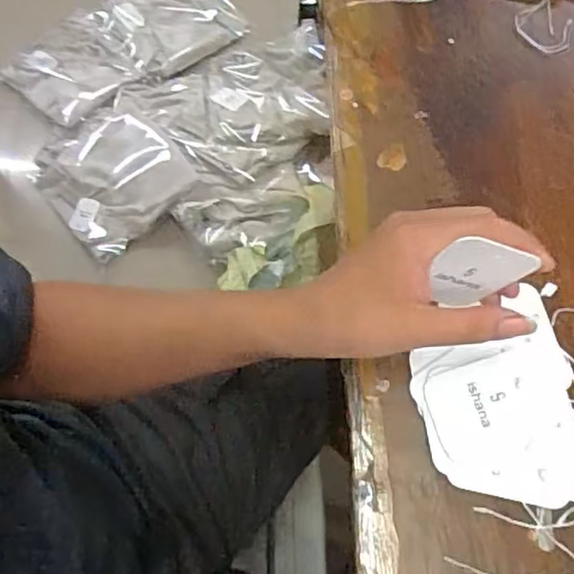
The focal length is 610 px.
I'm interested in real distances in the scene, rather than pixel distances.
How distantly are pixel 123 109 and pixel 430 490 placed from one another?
3.789 ft

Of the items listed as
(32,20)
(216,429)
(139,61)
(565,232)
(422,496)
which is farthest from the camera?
(32,20)

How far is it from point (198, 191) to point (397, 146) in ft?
2.57

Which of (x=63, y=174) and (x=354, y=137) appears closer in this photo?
(x=354, y=137)

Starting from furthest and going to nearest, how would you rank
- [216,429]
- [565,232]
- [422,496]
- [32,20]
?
[32,20] → [216,429] → [565,232] → [422,496]

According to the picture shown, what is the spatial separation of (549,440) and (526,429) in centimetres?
1.4

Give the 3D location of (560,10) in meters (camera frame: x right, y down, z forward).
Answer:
(0.227, -0.229, 0.497)

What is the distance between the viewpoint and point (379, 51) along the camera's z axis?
49.3 centimetres

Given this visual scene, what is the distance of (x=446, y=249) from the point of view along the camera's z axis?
304mm

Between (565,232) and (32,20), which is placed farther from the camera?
(32,20)

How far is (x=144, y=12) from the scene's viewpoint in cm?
140.2

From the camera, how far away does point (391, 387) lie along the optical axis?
393mm

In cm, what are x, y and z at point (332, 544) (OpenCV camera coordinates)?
(7.8, 43.8, 106.1)

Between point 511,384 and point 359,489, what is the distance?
0.362ft

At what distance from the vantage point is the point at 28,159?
1.30 meters

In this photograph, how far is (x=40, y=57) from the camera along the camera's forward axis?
137.8 centimetres

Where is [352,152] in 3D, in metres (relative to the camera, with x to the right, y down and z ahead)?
(0.049, -0.102, 0.460)

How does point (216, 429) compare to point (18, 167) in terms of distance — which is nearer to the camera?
point (216, 429)

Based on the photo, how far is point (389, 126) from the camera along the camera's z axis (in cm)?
46.5

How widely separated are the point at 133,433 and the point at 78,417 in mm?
48

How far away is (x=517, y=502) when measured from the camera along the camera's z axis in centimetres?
35.8

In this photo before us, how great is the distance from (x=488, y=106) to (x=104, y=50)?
1.15 meters

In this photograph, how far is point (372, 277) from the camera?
1.064ft
